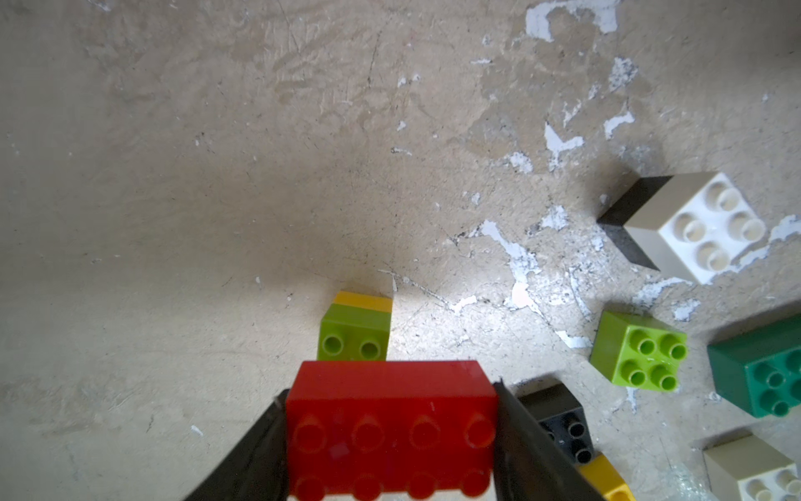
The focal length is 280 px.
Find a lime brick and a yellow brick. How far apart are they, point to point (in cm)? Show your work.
Lime brick: at (638, 355), depth ≈ 14.5 cm
Yellow brick: at (374, 303), depth ≈ 15.0 cm
Offset in the image plane ≈ 13.9 cm
Depth offset = 15.0 - 14.5 = 0.5 cm
Total distance = √(offset in the image plane² + depth offset²) = √(13.9² + 0.5²) = 13.9 cm
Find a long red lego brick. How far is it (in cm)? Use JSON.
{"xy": [390, 426], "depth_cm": 7.9}
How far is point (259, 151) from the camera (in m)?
0.151
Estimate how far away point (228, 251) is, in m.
0.159
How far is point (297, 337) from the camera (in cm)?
16.7
